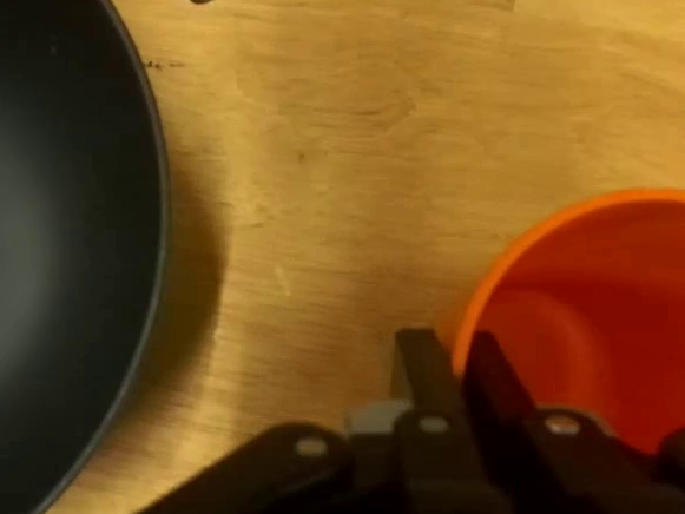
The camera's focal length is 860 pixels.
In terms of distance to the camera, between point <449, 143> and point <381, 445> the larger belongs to point <449, 143>.
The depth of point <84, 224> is 23.0 centimeters.
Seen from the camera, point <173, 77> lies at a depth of 25.0 centimeters.
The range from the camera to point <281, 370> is 24.0 centimeters.
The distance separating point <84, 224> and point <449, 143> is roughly 10.5 centimeters.
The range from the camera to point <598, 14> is 25.9 centimeters.
